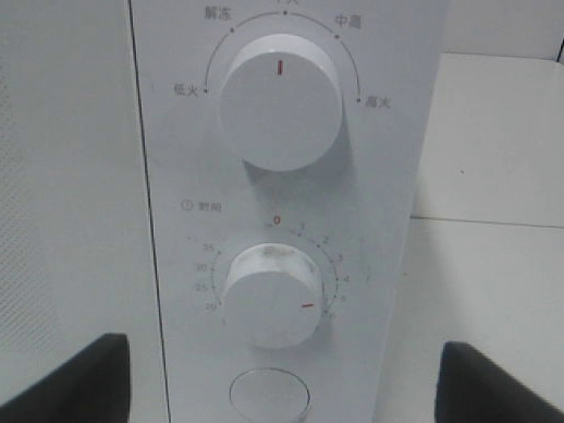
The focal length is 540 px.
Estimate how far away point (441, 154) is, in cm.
58.9
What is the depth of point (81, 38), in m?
0.164
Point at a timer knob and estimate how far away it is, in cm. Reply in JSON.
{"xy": [270, 294], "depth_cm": 19.2}
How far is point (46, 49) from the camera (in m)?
0.167
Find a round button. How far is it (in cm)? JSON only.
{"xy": [269, 395], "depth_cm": 24.3}
